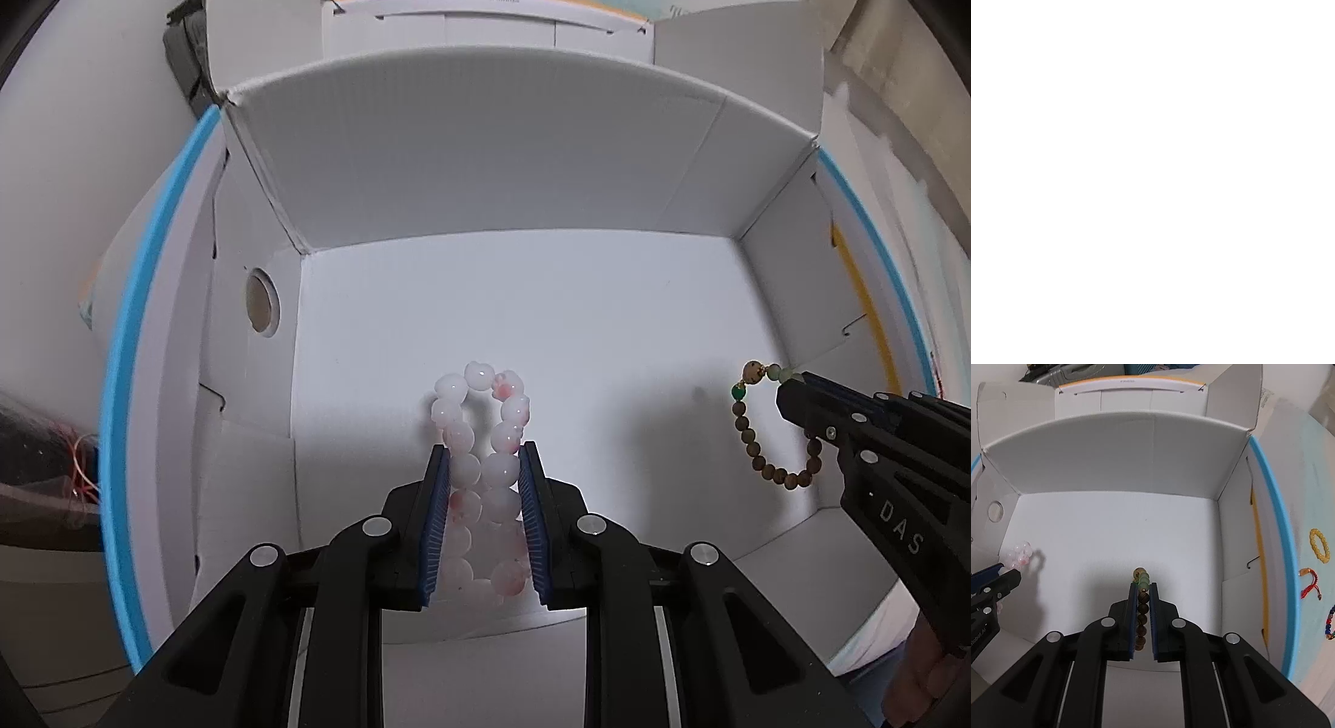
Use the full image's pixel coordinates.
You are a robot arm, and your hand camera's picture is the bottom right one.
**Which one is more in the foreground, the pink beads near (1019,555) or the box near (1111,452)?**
pink beads

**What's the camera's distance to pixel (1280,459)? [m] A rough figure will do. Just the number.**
0.29

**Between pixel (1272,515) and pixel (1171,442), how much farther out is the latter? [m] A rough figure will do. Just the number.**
0.05

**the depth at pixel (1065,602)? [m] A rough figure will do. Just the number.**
0.18

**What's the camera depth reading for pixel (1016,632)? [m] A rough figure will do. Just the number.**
0.16

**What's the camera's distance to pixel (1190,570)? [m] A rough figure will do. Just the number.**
0.20

